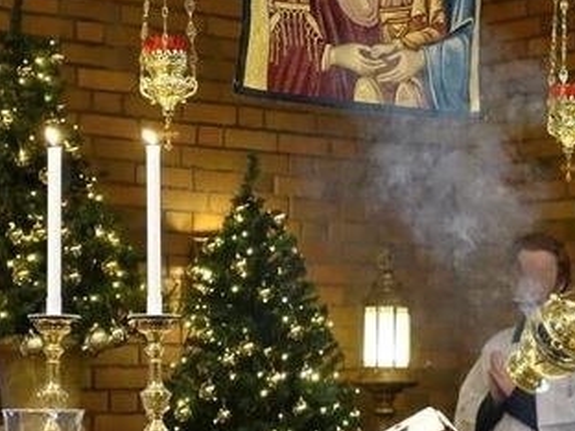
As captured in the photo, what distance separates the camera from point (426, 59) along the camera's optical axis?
22.8 ft

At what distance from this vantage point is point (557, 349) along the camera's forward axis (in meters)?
5.02

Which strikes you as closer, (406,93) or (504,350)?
(406,93)

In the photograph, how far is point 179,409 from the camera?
8249mm

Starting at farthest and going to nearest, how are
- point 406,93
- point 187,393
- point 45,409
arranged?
point 187,393, point 406,93, point 45,409

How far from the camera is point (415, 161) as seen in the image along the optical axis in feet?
34.4

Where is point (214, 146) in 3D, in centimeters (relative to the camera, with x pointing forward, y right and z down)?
(951, -31, -29)

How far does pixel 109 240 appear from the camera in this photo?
26.2 feet

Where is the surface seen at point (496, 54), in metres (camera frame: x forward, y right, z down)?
(10.95, 1.02, -0.79)

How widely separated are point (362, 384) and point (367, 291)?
0.47 m

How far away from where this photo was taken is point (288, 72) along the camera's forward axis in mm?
6618

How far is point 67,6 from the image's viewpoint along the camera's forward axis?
905 centimetres

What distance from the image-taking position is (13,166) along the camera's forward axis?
7.96 metres

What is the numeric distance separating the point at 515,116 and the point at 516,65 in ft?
0.83

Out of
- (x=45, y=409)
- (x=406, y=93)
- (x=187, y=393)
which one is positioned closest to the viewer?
(x=45, y=409)

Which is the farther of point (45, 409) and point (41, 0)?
point (41, 0)

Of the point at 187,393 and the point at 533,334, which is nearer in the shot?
the point at 533,334

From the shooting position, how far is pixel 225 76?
9.61 meters

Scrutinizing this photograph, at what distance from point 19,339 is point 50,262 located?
3.51m

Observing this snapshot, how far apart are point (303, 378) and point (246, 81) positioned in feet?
7.01

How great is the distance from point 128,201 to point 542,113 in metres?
2.56

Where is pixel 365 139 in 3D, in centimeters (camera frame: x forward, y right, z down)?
(1022, 36, -35)

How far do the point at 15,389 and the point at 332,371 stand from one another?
1.26 m
